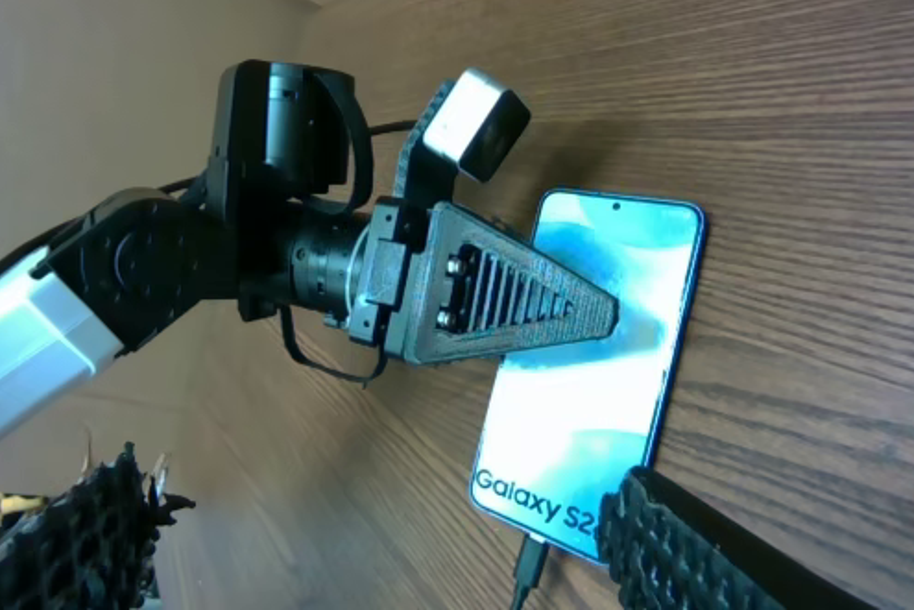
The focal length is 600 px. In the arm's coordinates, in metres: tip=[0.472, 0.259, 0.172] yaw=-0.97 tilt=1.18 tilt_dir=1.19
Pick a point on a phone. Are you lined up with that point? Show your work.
Phone: at (580, 394)
Where the gripper would land if it went straight down: (850, 530)
Error right in the image ≈ -0.093 m
Error up in the image ≈ 0.062 m
Image right, in the arm's axes = (cos(yaw), sin(yaw)) = (cos(-0.97), sin(-0.97)) = (0.565, -0.825)
Image up, in the arm's axes = (-sin(yaw), cos(yaw)) = (0.825, 0.565)
Move = error right × image right + error up × image up = -0.093 × (0.565, -0.825) + 0.062 × (0.825, 0.565) = (-0.001, 0.112) m
Goal = tip + move = (0.472, 0.259) + (-0.001, 0.112) = (0.471, 0.371) m
Distance to move = √((-0.001)² + 0.112²) = 0.112 m
Lined up (within 0.02 m)? 0.112 ≥ 0.02, so no
